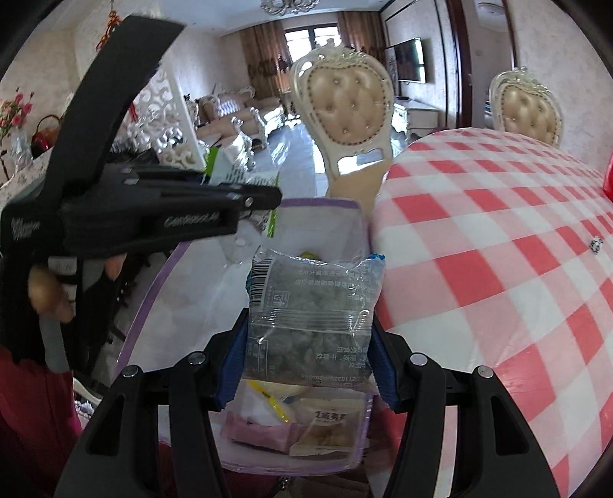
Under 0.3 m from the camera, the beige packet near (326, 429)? yes
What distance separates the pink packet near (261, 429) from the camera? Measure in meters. 0.197
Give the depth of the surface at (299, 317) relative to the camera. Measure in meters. 0.097
